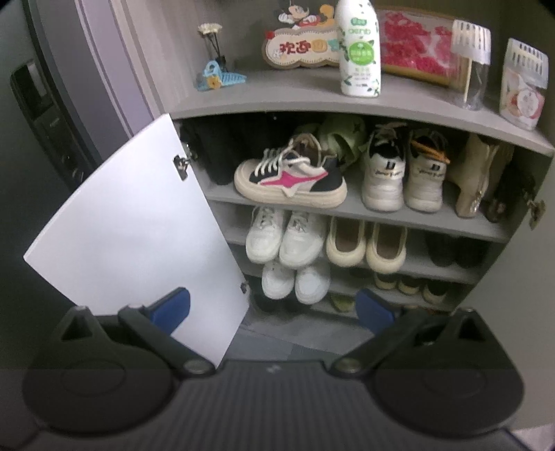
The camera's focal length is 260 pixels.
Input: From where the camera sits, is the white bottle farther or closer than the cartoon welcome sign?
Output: Closer
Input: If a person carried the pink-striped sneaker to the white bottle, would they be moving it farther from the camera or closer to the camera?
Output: Closer
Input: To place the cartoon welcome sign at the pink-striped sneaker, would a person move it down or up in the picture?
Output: Down
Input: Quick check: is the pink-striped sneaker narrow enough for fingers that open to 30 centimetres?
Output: Yes
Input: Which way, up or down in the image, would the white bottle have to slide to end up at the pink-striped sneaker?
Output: Down
